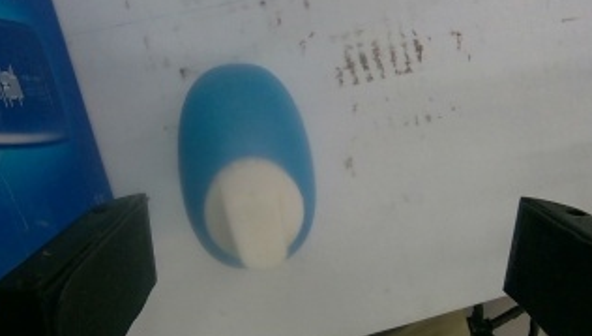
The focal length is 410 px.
I want to know how far pixel (424, 106) is from the camera.
(1) 61.0 centimetres
(2) 111.6 centimetres
(3) 33.3 centimetres
(4) 204.3 centimetres
(3) 33.3 centimetres
Please tell me the depth of pixel (240, 68) as seen from the camera.
(1) 21.3 centimetres
(2) 43.2 centimetres
(3) 61.5 centimetres
(4) 30.4 centimetres
(4) 30.4 centimetres
Range to pixel (345, 187)?
(1) 71.7 centimetres
(2) 33.7 centimetres
(2) 33.7 centimetres
